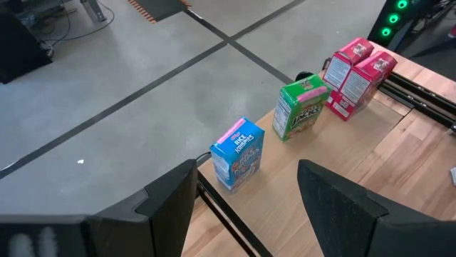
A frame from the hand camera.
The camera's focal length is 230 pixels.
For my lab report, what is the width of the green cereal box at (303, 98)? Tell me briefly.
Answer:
The green cereal box at (303, 98) measures 11.5 cm across.
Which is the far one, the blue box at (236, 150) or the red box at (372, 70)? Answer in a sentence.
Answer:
As for the blue box at (236, 150) and the red box at (372, 70), the farther away is the red box.
